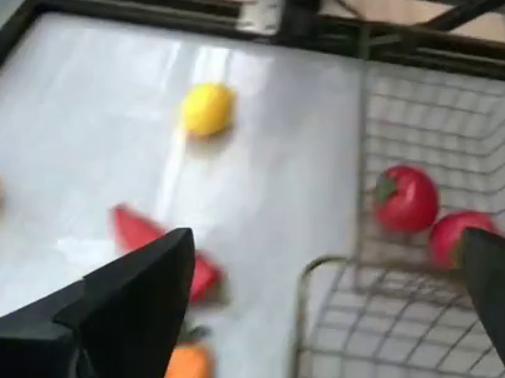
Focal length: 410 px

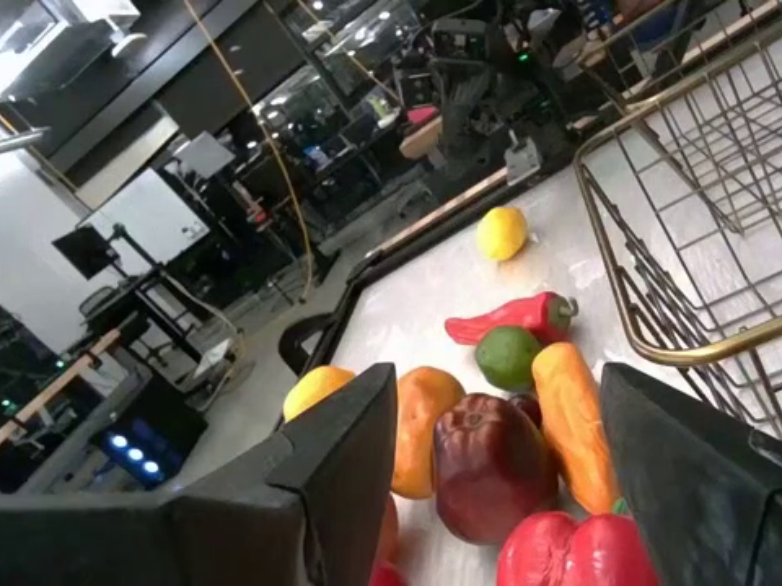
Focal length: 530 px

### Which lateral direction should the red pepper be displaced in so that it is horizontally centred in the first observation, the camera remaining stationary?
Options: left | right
right

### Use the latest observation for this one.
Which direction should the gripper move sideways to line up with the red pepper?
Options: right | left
right

